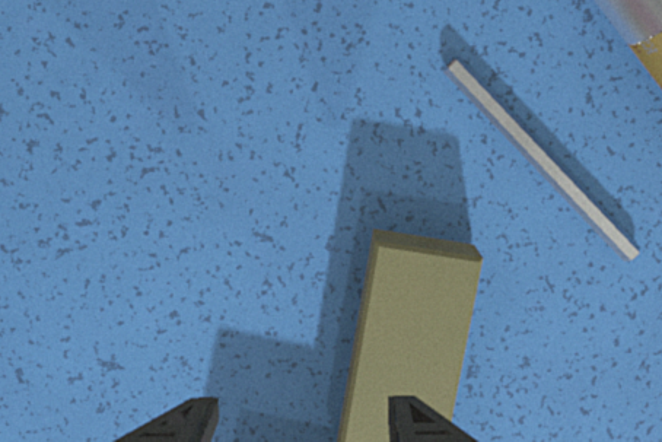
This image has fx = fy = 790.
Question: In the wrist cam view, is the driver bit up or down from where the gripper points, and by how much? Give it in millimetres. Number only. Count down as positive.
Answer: -36

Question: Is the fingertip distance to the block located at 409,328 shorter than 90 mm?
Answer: Yes

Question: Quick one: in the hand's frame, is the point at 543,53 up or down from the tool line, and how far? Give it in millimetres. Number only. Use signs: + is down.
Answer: -62

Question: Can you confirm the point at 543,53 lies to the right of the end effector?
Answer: Yes

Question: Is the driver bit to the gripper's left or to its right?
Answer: right

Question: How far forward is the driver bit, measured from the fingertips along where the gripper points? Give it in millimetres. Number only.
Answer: 59

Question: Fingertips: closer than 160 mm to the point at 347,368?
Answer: Yes

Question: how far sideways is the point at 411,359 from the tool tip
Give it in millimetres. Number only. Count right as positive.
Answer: 22

